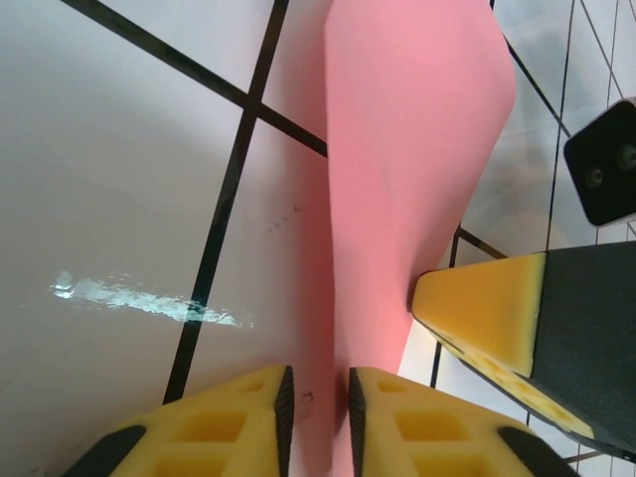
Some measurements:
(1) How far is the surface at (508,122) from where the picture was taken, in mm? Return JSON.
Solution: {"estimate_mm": 189}
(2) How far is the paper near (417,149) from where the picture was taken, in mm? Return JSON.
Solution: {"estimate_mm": 138}
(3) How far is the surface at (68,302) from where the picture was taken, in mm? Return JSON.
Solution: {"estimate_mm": 69}
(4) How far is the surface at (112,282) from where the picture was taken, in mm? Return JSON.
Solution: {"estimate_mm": 74}
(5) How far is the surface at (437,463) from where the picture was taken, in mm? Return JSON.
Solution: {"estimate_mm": 59}
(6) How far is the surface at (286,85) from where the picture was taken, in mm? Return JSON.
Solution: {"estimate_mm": 100}
